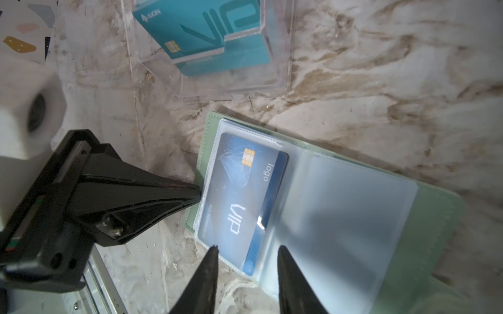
Prompt: Check the length of the blue VIP credit card.
A. 3.4 inches B. 5.5 inches C. 8.9 inches D. 2.1 inches
Response: A

Prompt: camera to the blue VIP credit card distance pls
A. 35.0 inches B. 18.2 inches C. 9.5 inches D. 5.0 inches
Response: D

